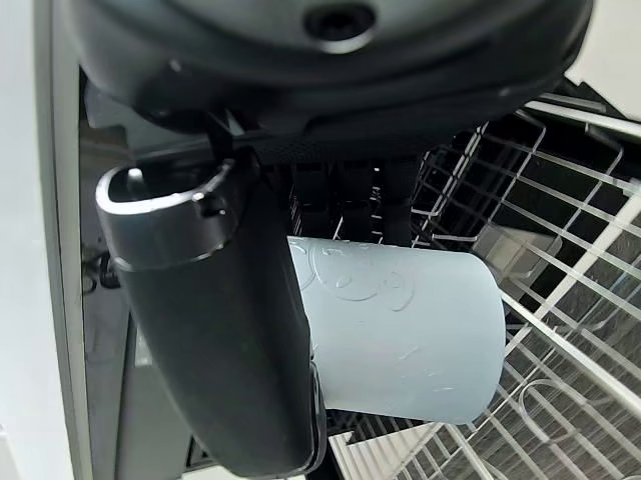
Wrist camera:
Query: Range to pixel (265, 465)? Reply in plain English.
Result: The depth of pixel (265, 465) is 7.7 cm.
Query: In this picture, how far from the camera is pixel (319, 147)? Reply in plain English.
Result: Pixel (319, 147) appears at a camera distance of 7.8 cm.
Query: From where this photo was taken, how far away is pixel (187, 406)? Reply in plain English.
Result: Pixel (187, 406) has a depth from the camera of 6.6 cm.
